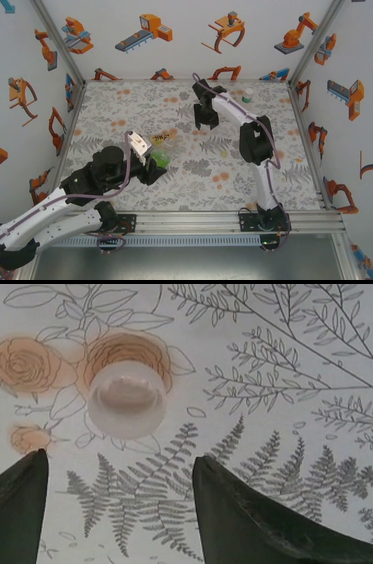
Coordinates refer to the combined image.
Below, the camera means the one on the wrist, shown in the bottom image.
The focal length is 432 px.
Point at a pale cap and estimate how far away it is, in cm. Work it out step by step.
Location: (125, 398)
Endpoints: (88, 399), (165, 399)
Apparent size = 165 - 88 = 77 px
True size ≈ 3.3 cm
Distance = focal length · true size / apparent size = 432 · 3.3 / 77 = 18.5 cm
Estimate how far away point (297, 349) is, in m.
0.170
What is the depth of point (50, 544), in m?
0.244
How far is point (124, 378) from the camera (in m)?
0.177
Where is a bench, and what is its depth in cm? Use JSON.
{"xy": [341, 310], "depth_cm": 16.0}
